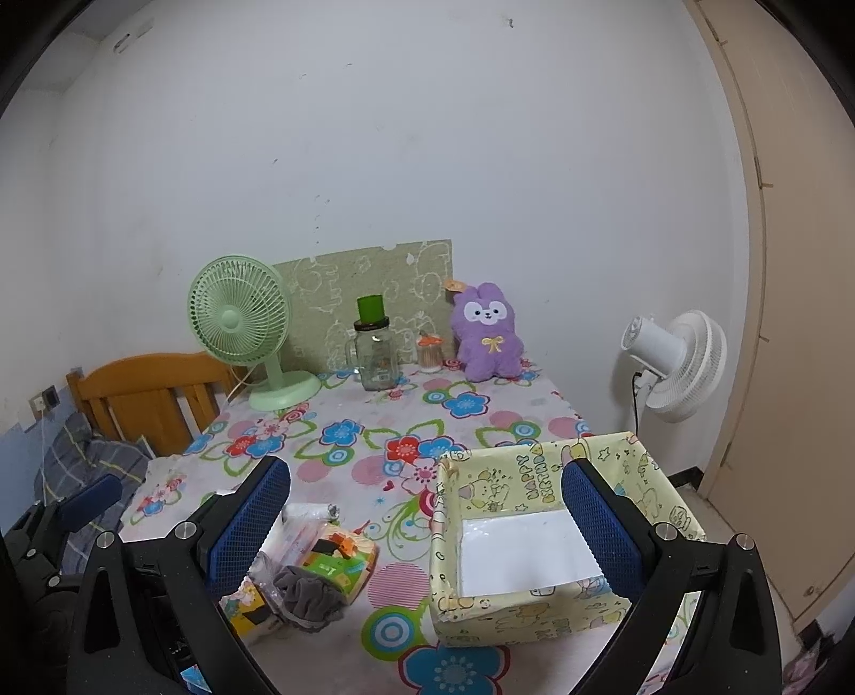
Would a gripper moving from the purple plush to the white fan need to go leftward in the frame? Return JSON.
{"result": "no"}

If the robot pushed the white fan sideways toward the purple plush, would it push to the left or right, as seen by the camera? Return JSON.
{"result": "left"}

